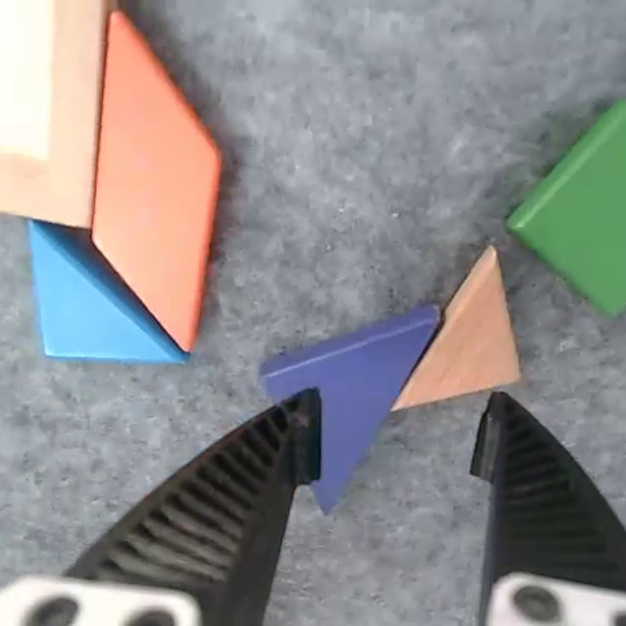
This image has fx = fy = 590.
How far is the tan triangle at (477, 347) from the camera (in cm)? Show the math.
Real span ≈ 2.3 cm
Edges: (440, 327), (519, 370)
Apparent span = √((519 − 440)² + (370 − 327)²) = 90 px
Depth = focal length × real span ÷ apparent span = 590 × 2.3 ÷ 90 = 15.1 cm
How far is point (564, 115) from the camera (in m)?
0.135
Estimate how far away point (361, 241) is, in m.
0.145
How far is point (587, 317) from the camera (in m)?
0.152
